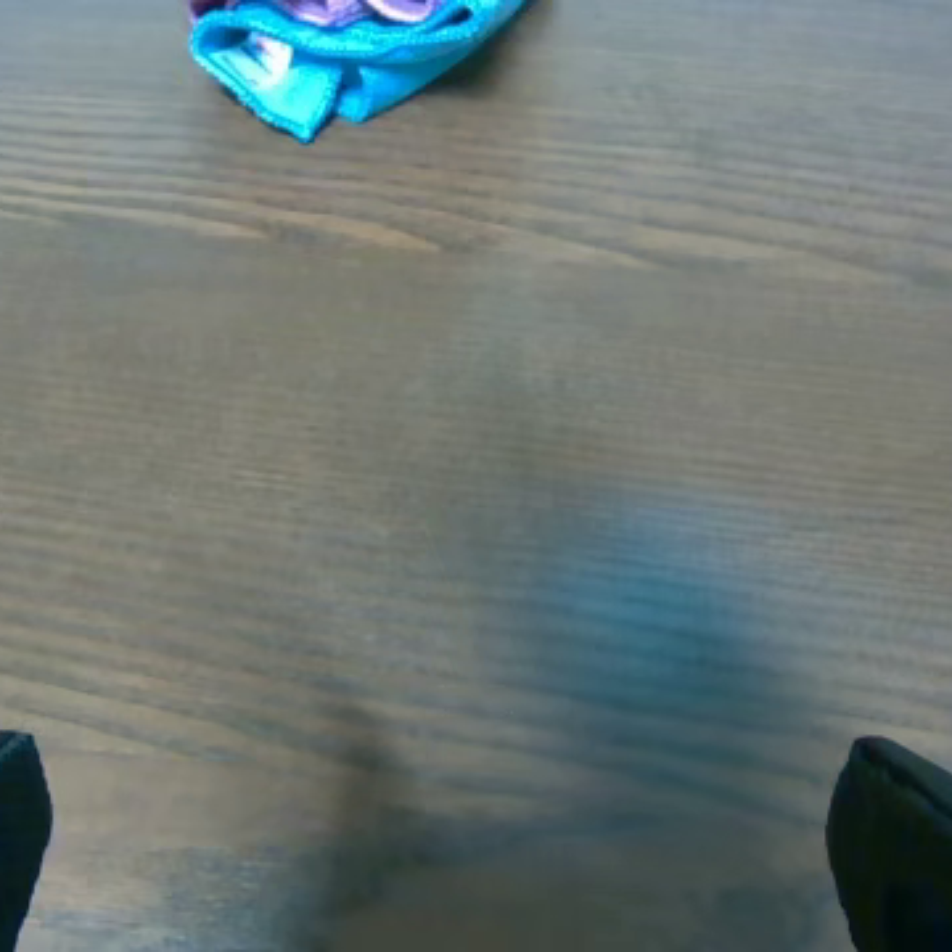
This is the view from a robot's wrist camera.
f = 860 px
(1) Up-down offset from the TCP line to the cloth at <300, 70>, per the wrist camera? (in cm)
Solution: Looks like 6.8 centimetres up.
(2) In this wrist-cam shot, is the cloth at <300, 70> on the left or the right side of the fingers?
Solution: My answer: left.
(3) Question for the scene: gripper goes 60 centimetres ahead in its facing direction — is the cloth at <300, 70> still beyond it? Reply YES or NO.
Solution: NO
